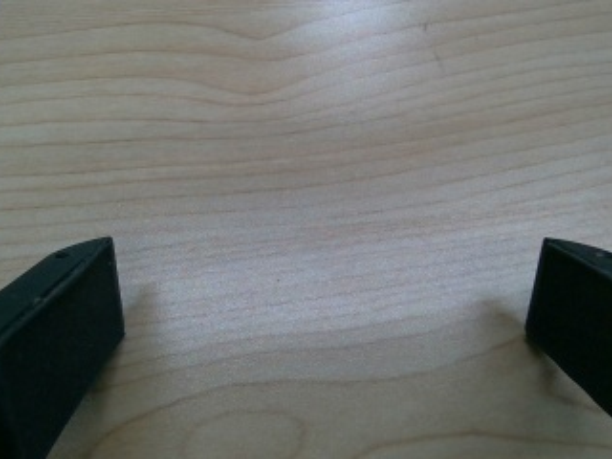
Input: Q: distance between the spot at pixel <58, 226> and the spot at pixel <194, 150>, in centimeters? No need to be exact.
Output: 4
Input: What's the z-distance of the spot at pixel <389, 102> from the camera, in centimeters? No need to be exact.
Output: 13
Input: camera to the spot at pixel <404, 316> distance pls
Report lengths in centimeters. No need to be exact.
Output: 10
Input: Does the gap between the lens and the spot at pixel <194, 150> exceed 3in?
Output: Yes.
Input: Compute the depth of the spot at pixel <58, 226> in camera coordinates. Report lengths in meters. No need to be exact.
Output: 0.10
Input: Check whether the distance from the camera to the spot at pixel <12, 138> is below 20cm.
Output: Yes.
